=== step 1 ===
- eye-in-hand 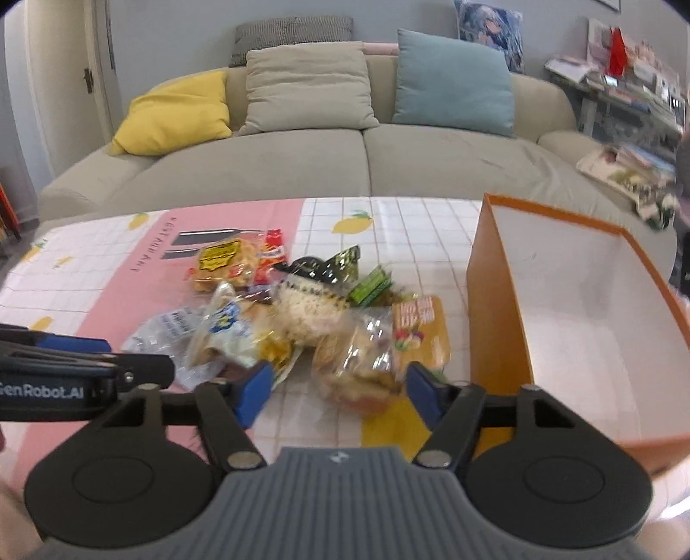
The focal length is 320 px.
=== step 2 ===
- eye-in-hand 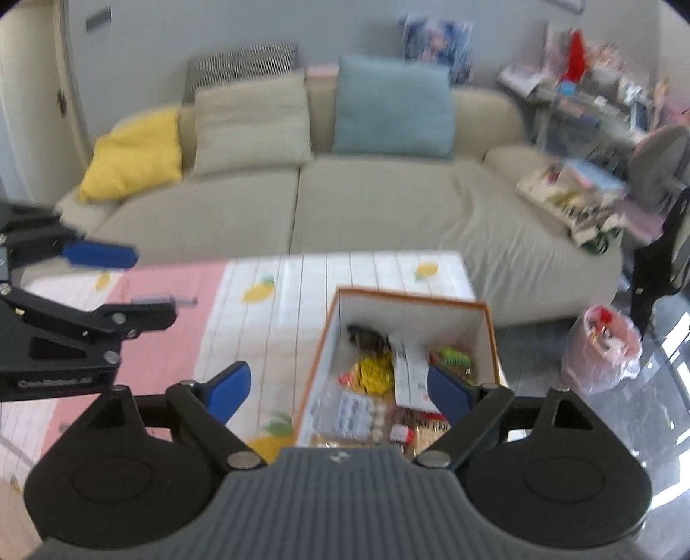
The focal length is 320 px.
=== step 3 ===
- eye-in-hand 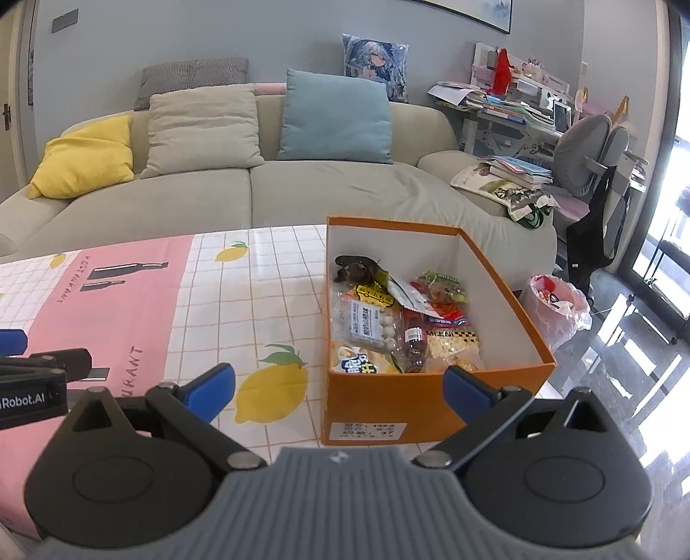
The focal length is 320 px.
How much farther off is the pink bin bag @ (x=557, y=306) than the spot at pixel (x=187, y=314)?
Around 42.7 centimeters deeper.
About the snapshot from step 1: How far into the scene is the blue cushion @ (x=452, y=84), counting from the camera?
Somewhere near 89.8 centimeters.
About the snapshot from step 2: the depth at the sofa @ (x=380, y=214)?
Approximately 77.5 centimeters.
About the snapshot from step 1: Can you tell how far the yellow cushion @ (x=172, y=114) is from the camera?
Around 86.8 centimeters.
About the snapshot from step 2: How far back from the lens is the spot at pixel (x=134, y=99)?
Approximately 112.7 centimeters.
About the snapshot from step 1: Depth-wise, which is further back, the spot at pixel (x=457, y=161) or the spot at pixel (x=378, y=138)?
The farther one is the spot at pixel (x=378, y=138).
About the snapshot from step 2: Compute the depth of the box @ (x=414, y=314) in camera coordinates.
Close to 44.3 centimeters.
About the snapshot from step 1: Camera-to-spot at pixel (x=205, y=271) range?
The depth is 36.7 centimeters.
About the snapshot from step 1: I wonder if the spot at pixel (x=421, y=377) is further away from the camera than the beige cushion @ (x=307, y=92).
no
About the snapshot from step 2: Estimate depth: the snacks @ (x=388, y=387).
Looks like 41.0 centimeters.
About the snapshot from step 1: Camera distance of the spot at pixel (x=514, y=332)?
18.9 centimeters from the camera.
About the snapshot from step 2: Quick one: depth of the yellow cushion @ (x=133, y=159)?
The yellow cushion @ (x=133, y=159) sits about 94.4 centimeters away.
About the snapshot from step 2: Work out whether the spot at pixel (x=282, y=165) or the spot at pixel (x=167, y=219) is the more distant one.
The spot at pixel (x=282, y=165), I'd say.
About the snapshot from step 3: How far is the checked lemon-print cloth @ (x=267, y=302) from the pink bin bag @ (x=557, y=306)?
Looks like 87.9 centimeters.
